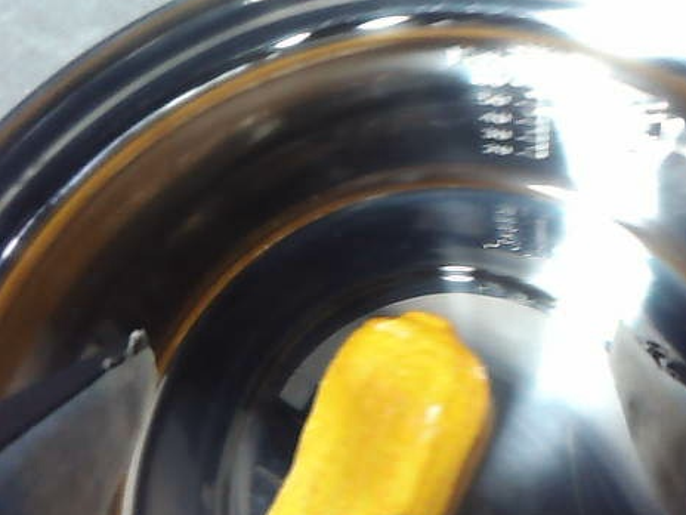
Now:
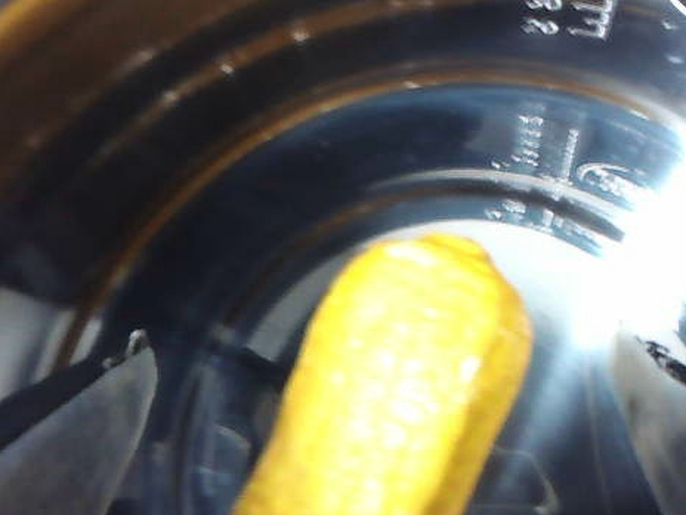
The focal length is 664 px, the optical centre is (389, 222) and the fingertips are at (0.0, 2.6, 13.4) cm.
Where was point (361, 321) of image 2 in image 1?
[355, 378]
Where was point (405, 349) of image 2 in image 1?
[386, 399]
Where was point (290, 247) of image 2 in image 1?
[313, 316]
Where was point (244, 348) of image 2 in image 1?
[277, 399]
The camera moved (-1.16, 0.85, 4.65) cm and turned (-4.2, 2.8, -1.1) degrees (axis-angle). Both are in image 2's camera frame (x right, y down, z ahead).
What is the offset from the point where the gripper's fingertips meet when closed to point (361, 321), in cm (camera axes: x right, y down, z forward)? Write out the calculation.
Match in image 1: (355, 378)
Lens distortion: small
Corrected for the turn = (355, 378) rotated by (4.2, -2.8, 1.1) degrees = (321, 327)
Parallax in x = 321 - 361 = -40 px
Pixels from centre = 321 - 389 = -68 px
Depth = (focal length * move right - pixels from centre * move ahead) / parallax = (664 * (-1.16) - (-68) * 4.65) / (-40) = (-770.24 - (-316.2)) / (-40) = -454.04 / (-40) = 11.4 cm
Right of the camera = (x - centre x) * depth / focal length = (361 - 389) * 11.4 / 664 = -0.5 cm
Down from the camera = (y - centre y) * depth / focal length = (321 - 222) * 11.4 / 664 = 1.7 cm
From the fingertips = (right, down, depth) - fingertips = (-0.5, 1.7, 11.4) - (0.0, 2.6, 13.4) = (-0.5, -0.9, -2.0) cm
Would the fingertips close on that exact spot? maybe
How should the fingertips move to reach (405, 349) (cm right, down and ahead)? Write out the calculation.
Match in image 1: (386, 399)
Lens distortion: small
Corrected for the turn = (386, 399) rotated by (4.2, -2.8, 1.1) degrees = (351, 348)
Parallax in x = 351 - 405 = -54 px
Pixels from centre = 351 - 389 = -38 px
Depth = (focal length * move right - pixels from centre * move ahead) / parallax = (664 * (-1.16) - (-38) * 4.65) / (-54) = (-770.24 - (-176.7)) / (-54) = -593.54 / (-54) = 11.0 cm
Right of the camera = (x - centre x) * depth / focal length = (405 - 389) * 11.0 / 664 = 0.3 cm
Down from the camera = (y - centre y) * depth / focal length = (349 - 222) * 11.0 / 664 = 2.1 cm
From the fingertips = (right, down, depth) - fingertips = (0.3, 2.1, 11.0) - (0.0, 2.6, 13.4) = (0.3, -0.5, -2.4) cm
Would the fingertips close on that exact spot? maybe
